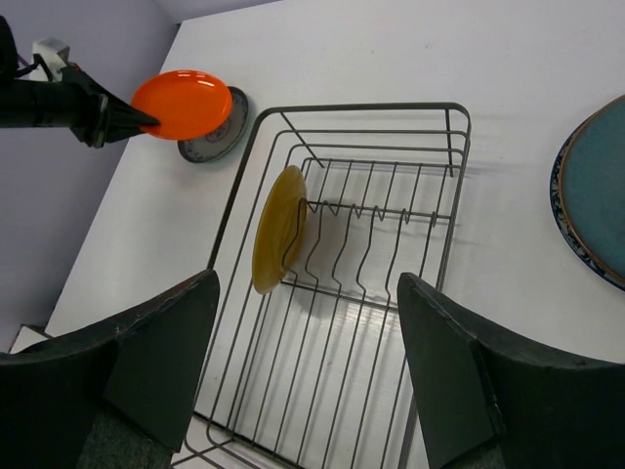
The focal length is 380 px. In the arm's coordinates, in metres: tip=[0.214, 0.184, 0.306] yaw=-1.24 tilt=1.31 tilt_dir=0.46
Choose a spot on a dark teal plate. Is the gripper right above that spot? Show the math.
Dark teal plate: at (589, 168)
Going straight down, the gripper lands at: (448, 353)
Offset right in the image ~ 0.153 m
Offset up in the image ~ 0.150 m
Image right, in the arm's axes = (cos(yaw), sin(yaw)) = (cos(-1.24), sin(-1.24)) = (0.325, -0.946)
Image up, in the arm's axes = (-sin(yaw), cos(yaw)) = (0.946, 0.325)
Move = offset right * image right + offset up * image up = 0.153 * (0.325, -0.946) + 0.150 * (0.946, 0.325) = (0.192, -0.096) m
Target = tip + move = (0.214, 0.184) + (0.192, -0.096) = (0.406, 0.088) m
Distance to move = sqrt(0.192**2 + (-0.096)**2) = 0.215 m
Lined up (within 0.02 m)? 0.215 >= 0.02, so no
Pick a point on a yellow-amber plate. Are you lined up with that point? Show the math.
Yellow-amber plate: at (283, 219)
Going straight down, the gripper lands at: (448, 353)
Offset right in the image ~ -0.136 m
Offset up in the image ~ 0.136 m
Image right, in the arm's axes = (cos(yaw), sin(yaw)) = (cos(-1.24), sin(-1.24)) = (0.325, -0.946)
Image up, in the arm's axes = (-sin(yaw), cos(yaw)) = (0.946, 0.325)
Move = offset right * image right + offset up * image up = -0.136 * (0.325, -0.946) + 0.136 * (0.946, 0.325) = (0.084, 0.173) m
Target = tip + move = (0.214, 0.184) + (0.084, 0.173) = (0.298, 0.357) m
Distance to move = sqrt(0.084**2 + 0.173**2) = 0.192 m
Lined up (within 0.02 m)? 0.192 >= 0.02, so no
